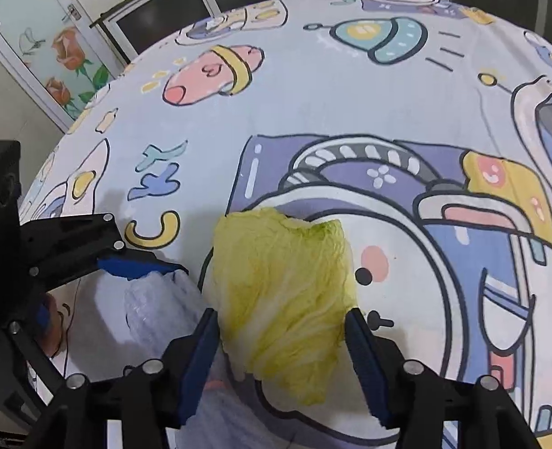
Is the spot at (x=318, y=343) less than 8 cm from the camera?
No.
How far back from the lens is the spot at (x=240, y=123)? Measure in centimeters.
Around 23.9 cm.
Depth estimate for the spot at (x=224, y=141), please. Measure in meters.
Around 0.233 m.
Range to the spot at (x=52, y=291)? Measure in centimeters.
Around 21.8 cm.
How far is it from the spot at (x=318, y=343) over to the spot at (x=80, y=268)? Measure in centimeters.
Around 14.3 cm.
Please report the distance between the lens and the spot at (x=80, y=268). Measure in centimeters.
Around 13.6 cm.
